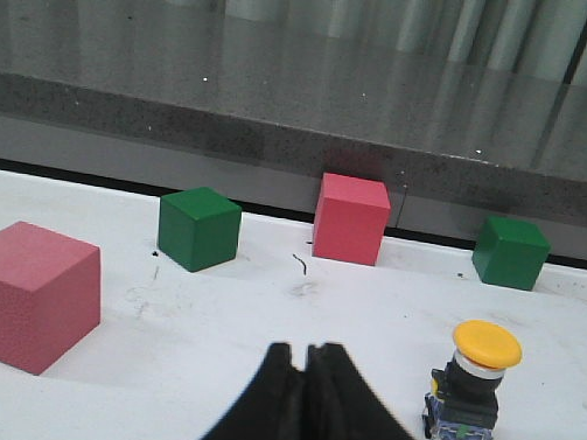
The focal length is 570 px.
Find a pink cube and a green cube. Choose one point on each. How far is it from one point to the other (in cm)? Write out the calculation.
Pink cube: pixel (22, 286), depth ≈ 30.8 cm
Green cube: pixel (198, 221), depth ≈ 44.0 cm
Gap in the image plane ≈ 8.0 cm
Depth gap = 44.0 − 30.8 = 13.2 cm
Total distance = √(gap in the image plane² + depth gap²) = √(8.0² + 13.2²) = 15.4 cm
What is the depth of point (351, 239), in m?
0.511
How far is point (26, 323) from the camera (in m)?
0.317
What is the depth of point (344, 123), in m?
0.579
